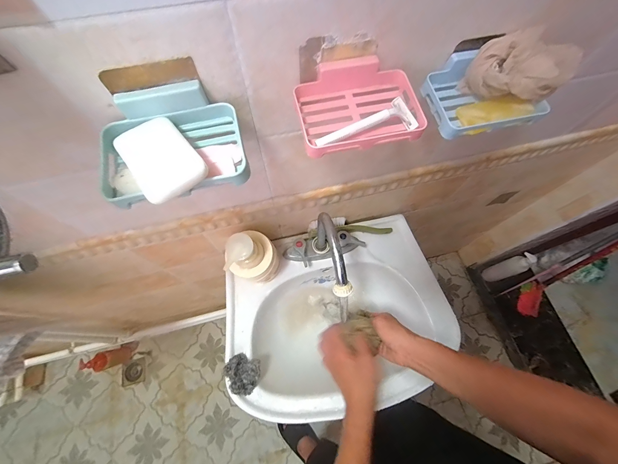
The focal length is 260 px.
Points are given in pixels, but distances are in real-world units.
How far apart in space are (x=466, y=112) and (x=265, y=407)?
57.5cm

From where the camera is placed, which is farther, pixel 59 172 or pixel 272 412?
pixel 272 412

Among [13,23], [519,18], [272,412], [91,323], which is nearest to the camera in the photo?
[13,23]

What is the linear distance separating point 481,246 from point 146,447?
164.6 centimetres

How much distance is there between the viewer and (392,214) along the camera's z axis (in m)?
0.663

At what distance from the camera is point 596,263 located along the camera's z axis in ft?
3.632

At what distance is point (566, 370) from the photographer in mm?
1085

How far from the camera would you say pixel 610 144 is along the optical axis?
2.120 feet

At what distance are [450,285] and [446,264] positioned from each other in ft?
0.402

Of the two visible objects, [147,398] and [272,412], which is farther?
[147,398]

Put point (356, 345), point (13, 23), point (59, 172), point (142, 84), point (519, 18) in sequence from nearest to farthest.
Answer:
1. point (13, 23)
2. point (142, 84)
3. point (519, 18)
4. point (59, 172)
5. point (356, 345)

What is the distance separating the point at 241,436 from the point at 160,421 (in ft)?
1.162

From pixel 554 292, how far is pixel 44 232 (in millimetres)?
1746

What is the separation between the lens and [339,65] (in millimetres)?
267

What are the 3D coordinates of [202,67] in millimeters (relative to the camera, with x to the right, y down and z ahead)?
(-97, -149, 240)

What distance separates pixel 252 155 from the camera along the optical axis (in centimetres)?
35.9

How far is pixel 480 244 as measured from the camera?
1193 mm

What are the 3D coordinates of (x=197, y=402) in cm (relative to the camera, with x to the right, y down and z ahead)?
(-46.9, 71.7, 111.6)

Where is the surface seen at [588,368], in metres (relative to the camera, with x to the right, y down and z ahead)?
(1.155, 0.564, 1.094)

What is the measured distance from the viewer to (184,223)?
465mm

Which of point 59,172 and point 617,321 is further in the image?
point 617,321

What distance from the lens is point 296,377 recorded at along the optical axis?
61.6cm

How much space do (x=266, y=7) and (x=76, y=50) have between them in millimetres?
151
